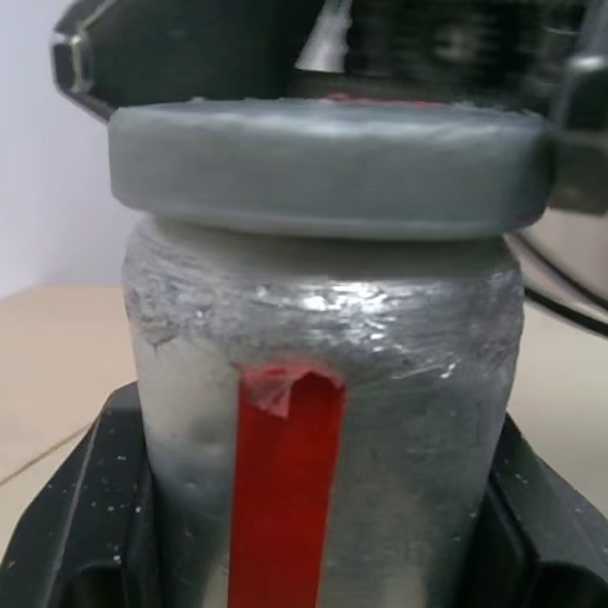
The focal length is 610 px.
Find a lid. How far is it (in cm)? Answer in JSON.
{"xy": [331, 162], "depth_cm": 5.2}
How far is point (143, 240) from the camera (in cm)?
6.3
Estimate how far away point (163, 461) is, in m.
0.067
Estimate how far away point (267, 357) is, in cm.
5.6
